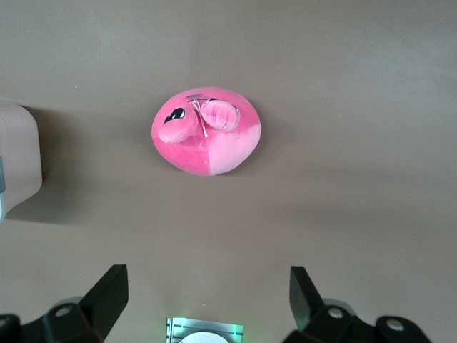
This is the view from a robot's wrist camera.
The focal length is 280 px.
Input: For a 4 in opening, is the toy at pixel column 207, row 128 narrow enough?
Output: Nope
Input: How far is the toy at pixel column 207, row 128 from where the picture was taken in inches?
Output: 15.9
